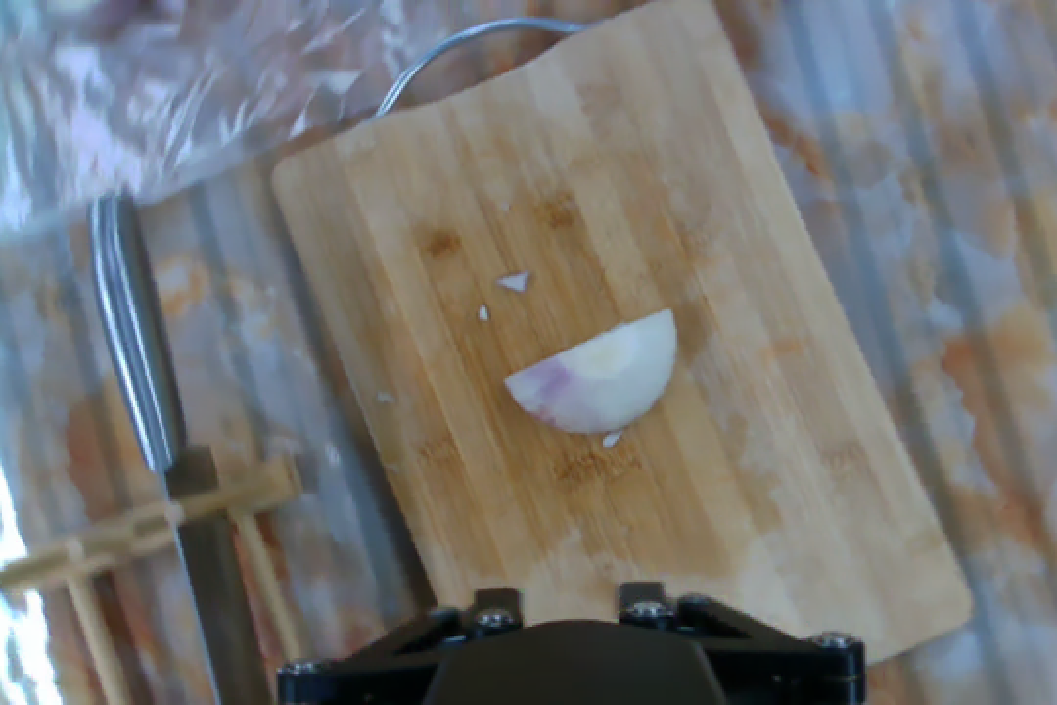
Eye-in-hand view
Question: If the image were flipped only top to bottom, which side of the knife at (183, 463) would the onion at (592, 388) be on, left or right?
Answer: Right

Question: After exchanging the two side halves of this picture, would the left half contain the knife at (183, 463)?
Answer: No

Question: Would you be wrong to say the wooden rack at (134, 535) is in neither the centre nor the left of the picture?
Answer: Yes

